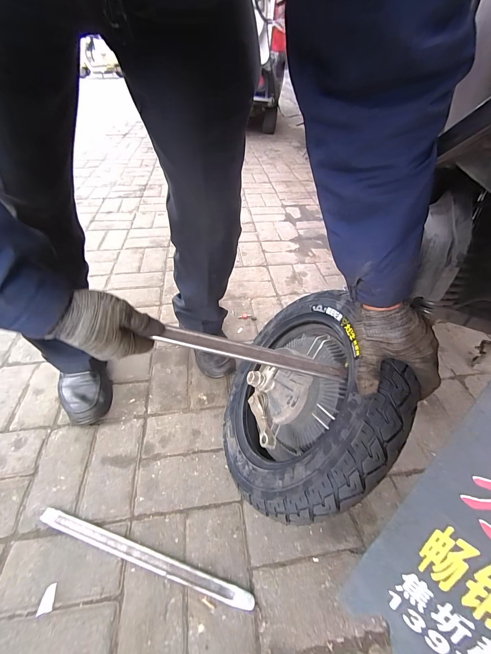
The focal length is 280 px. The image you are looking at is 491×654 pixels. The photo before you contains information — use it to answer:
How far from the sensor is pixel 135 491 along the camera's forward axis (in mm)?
531

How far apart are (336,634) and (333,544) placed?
0.106 m

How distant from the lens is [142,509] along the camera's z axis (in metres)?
0.510

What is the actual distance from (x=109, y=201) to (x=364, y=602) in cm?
186.2

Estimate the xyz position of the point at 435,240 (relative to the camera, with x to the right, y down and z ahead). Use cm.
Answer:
(21.2, -9.6, 31.0)

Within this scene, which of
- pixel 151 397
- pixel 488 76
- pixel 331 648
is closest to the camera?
pixel 488 76

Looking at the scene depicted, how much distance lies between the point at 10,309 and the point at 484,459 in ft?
1.241

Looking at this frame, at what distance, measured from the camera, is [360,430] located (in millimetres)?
317

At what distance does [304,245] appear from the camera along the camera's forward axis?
123.9cm

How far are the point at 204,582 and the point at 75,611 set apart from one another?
0.633ft

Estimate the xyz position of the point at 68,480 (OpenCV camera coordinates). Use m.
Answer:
(-0.344, 0.300, 0.543)

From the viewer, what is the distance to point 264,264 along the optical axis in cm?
111.6

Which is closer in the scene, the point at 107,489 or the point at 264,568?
the point at 264,568

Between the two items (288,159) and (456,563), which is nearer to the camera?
(456,563)

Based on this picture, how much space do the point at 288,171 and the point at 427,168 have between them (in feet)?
6.908

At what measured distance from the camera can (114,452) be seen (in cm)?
58.3

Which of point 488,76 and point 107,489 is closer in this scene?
point 488,76

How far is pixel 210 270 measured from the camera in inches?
19.93

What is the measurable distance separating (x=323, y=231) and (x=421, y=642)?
52.11 inches

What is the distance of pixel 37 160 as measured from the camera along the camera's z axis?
14.28 inches

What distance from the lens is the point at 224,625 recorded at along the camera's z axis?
0.406 meters

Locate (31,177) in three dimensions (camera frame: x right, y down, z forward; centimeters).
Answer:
(-27.7, -19.5, 36.1)

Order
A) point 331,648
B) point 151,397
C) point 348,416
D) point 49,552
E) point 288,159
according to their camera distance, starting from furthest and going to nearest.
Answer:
point 288,159
point 151,397
point 49,552
point 331,648
point 348,416
